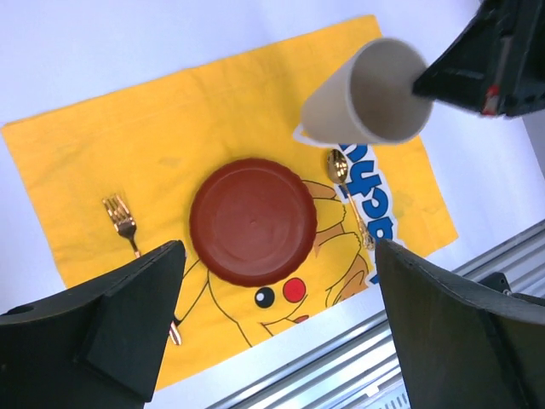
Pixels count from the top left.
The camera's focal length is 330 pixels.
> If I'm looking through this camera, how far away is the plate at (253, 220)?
I'd estimate 0.466 m.
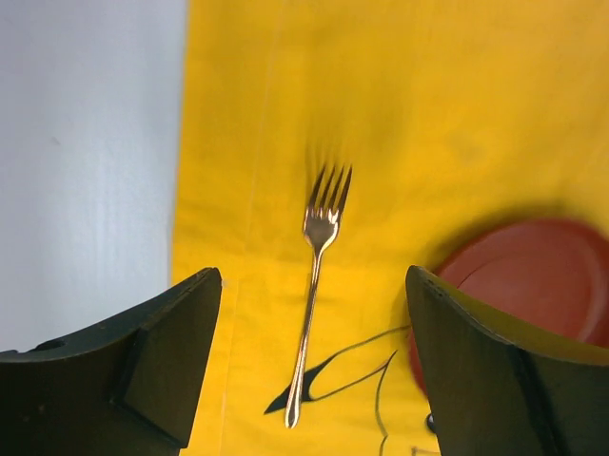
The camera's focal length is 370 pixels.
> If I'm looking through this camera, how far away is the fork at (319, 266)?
I'd estimate 0.248 m.
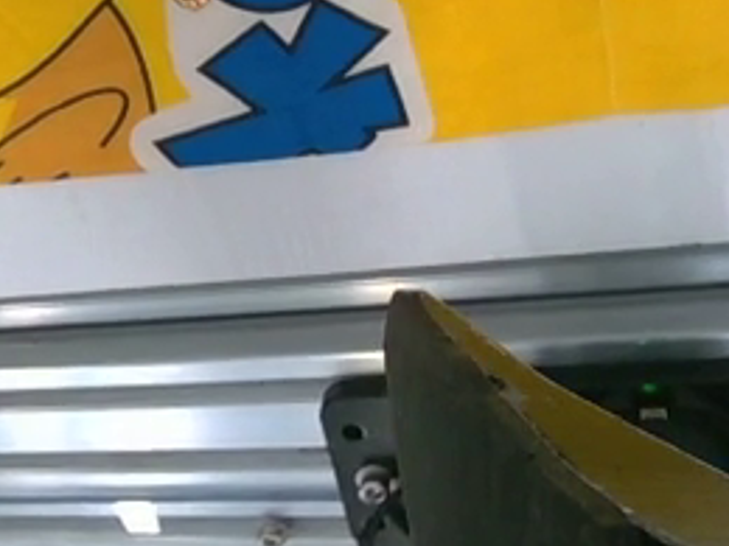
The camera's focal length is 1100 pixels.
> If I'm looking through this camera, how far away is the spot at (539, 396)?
I'd estimate 0.110 m.
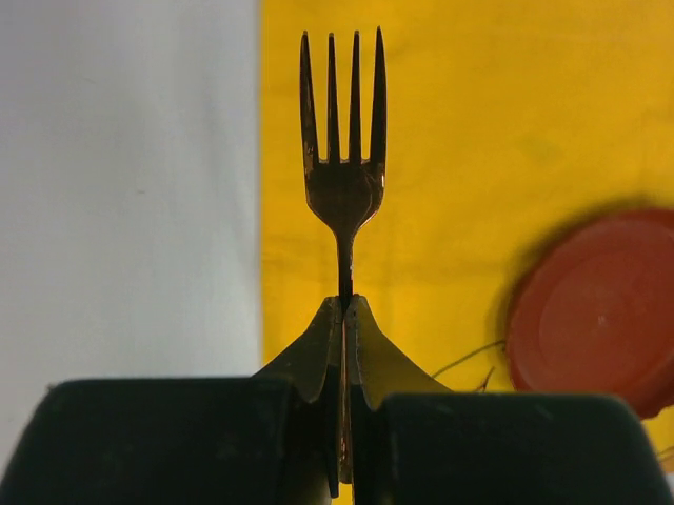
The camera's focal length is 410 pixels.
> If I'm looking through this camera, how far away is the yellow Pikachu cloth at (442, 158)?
I'd estimate 0.248 m.
